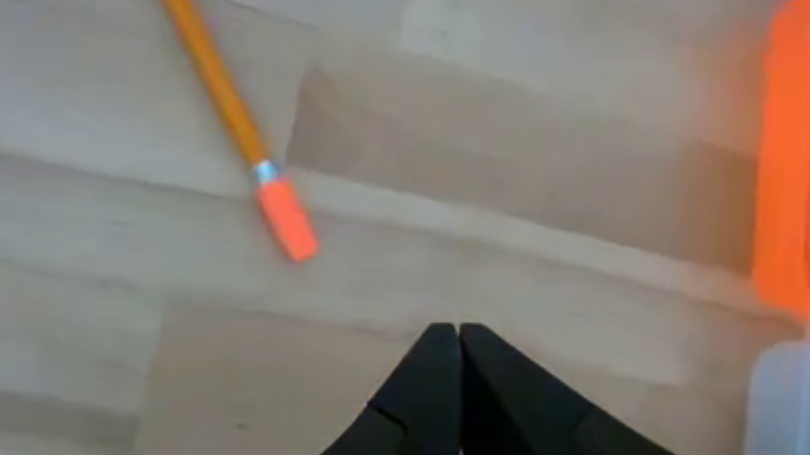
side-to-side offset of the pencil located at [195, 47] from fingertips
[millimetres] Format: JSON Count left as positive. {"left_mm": 70}
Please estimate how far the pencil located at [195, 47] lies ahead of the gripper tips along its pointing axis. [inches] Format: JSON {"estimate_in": 4.3}
